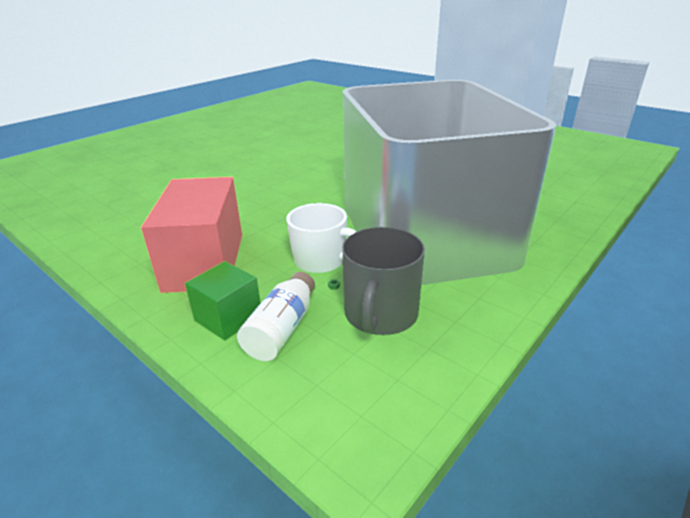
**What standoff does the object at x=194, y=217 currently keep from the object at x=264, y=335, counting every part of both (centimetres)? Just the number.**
7.3

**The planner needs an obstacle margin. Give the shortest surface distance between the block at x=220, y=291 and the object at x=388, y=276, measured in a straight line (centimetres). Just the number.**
9.1

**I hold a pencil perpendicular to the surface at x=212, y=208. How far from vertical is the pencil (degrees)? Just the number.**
0

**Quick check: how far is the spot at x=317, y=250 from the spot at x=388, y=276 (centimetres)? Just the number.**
14.4

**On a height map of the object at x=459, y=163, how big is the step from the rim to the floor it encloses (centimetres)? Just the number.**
17.1

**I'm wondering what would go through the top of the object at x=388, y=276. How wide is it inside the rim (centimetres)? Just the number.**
8.1

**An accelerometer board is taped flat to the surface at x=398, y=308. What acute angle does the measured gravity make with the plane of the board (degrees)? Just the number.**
0

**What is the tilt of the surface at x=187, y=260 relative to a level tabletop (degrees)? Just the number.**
90

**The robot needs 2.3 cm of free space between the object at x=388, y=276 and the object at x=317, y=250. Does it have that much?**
Yep.

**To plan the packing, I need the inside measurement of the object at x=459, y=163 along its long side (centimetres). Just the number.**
23.8

